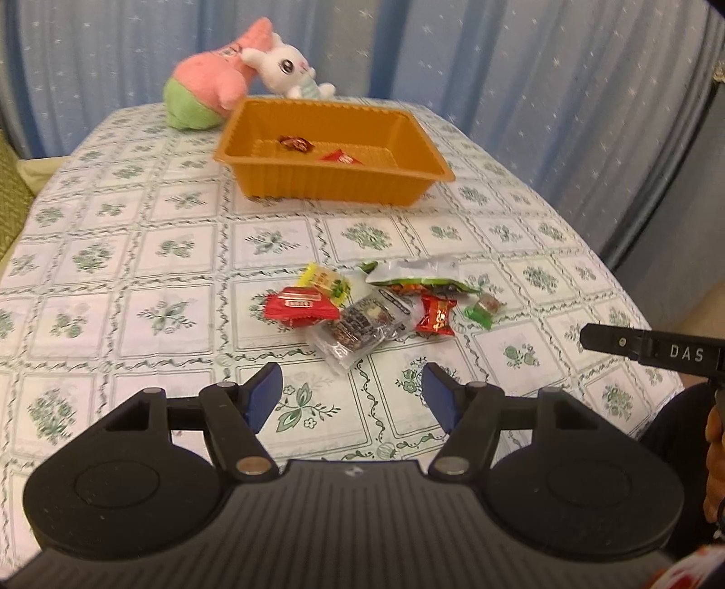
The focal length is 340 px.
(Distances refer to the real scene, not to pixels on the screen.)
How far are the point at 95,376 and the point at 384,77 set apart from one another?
900 mm

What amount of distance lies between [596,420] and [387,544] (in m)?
0.06

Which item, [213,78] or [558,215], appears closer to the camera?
[213,78]

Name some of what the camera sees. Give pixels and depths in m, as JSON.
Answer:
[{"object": "green candy", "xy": [482, 315], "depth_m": 0.297}, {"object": "silver-green bag", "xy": [419, 277], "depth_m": 0.297}, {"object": "white rabbit plush", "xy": [287, 68], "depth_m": 0.482}, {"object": "orange tray", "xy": [335, 183], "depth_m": 0.366}, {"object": "small red candy", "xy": [436, 316], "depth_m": 0.277}, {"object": "red packet", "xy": [301, 307], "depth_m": 0.230}]

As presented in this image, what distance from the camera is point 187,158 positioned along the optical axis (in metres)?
0.42

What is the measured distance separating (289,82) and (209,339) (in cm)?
47.1

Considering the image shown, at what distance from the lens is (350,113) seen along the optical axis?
46.8 centimetres

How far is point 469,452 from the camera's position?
0.06 metres

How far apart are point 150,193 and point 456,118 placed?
2.841 ft

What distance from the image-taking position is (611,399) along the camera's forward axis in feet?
0.83

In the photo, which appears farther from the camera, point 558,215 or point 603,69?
point 603,69

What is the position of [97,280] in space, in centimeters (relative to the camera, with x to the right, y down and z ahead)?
(-24.5, -0.6, 25.6)

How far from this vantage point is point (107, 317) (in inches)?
9.21

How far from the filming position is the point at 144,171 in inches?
15.10

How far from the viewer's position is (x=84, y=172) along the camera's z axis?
0.37 meters

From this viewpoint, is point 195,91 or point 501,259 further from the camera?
point 195,91

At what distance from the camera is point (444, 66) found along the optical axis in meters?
0.74

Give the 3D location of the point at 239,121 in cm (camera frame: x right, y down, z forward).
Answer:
(-14.9, -21.7, 39.0)
